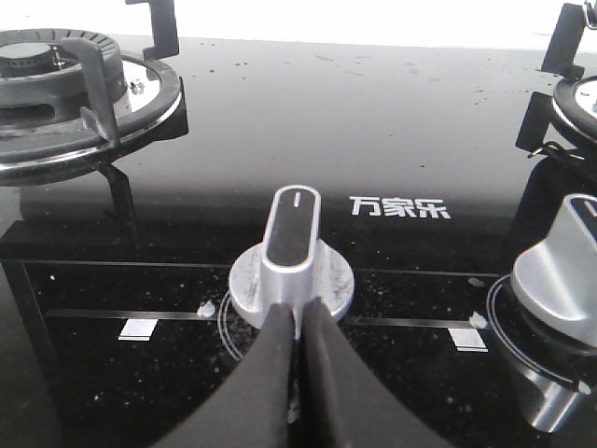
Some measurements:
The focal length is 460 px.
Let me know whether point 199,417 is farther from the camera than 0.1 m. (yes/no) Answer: No
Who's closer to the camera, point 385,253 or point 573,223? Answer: It's point 573,223.
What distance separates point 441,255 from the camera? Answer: Roughly 0.204 m from the viewpoint.
